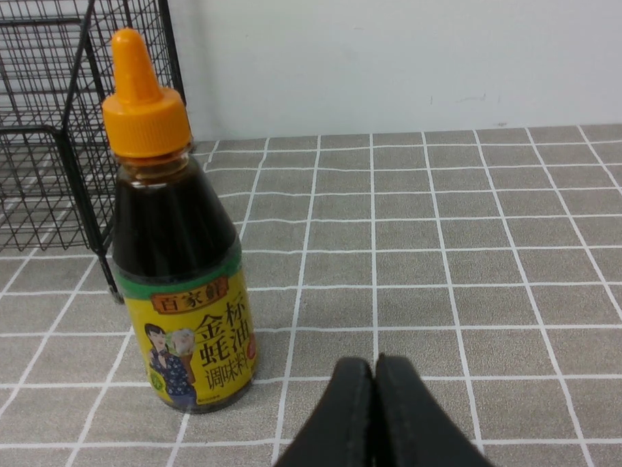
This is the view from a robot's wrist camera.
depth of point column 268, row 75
about 22.6 inches

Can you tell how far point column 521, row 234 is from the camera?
about 17.3 inches

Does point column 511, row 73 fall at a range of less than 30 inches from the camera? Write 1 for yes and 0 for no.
1

